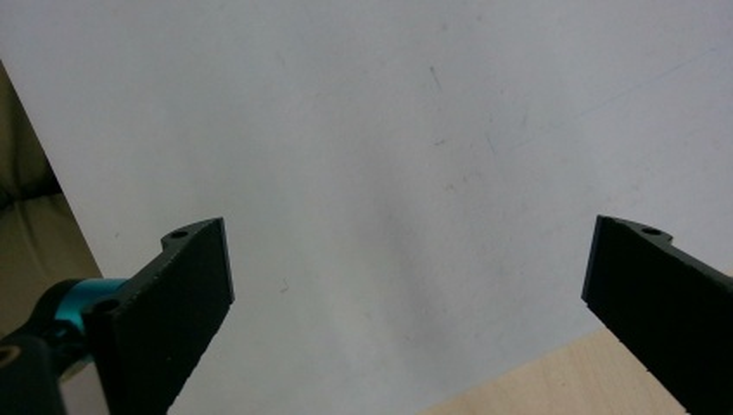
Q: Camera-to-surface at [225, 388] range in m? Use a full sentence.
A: Measured from the camera, the surface at [225, 388] is 0.230 m away.
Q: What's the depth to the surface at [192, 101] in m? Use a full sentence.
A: In this image, the depth of the surface at [192, 101] is roughly 0.231 m.
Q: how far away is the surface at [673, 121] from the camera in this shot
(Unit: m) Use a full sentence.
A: From the look of it, the surface at [673, 121] is 0.226 m from the camera.
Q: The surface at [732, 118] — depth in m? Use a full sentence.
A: The surface at [732, 118] has a depth from the camera of 0.225 m.
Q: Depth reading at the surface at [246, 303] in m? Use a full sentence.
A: In this image, the depth of the surface at [246, 303] is roughly 0.230 m.
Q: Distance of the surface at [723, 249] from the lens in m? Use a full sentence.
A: Relative to the camera, the surface at [723, 249] sits at a depth of 0.226 m.
